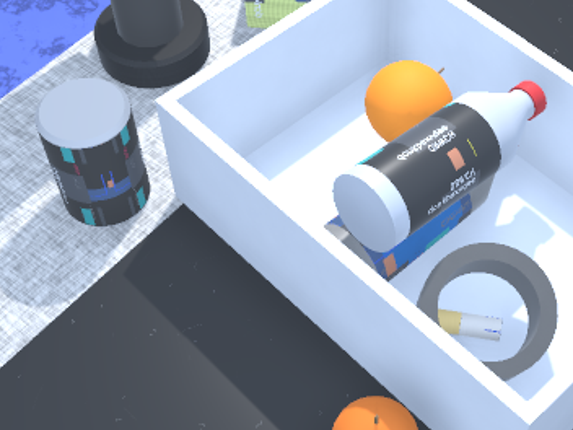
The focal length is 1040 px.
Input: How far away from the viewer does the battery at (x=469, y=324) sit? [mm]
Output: 796
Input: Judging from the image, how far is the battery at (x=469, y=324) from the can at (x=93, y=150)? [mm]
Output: 320
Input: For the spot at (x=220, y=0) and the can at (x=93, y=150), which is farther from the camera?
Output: spot at (x=220, y=0)
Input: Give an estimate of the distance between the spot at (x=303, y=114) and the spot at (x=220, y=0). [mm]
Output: 181
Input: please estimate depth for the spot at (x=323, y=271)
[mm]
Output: 751
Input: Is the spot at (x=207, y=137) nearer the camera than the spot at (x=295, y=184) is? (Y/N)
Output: Y
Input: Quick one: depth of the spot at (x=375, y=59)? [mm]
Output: 981
